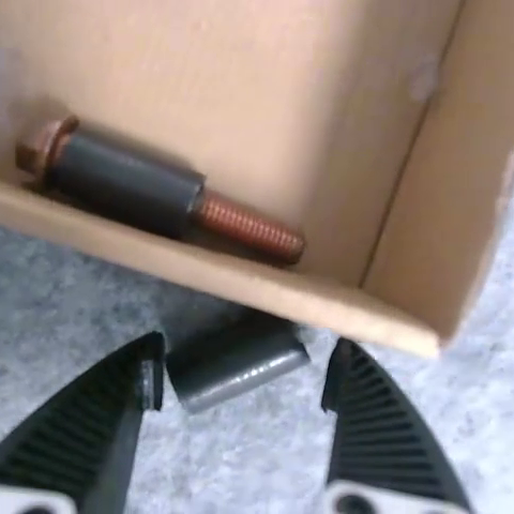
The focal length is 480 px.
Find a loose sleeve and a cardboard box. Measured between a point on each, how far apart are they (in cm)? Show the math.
Loose sleeve: at (218, 377), depth ≈ 12.5 cm
Cardboard box: at (218, 87), depth ≈ 13.2 cm
Offset in the image plane ≈ 7.8 cm
Depth offset = 13.2 − 12.5 = 0.7 cm
Total distance = √(offset in the image plane² + depth offset²) = √(7.8² + 0.7²) = 7.8 cm
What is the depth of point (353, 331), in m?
0.085
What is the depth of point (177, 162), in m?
0.134
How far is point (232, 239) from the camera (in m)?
0.125
